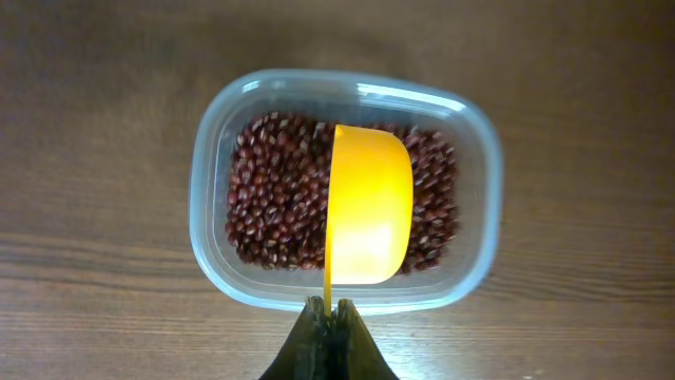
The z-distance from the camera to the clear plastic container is 18.3 cm.
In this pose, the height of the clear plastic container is 7.5 cm.
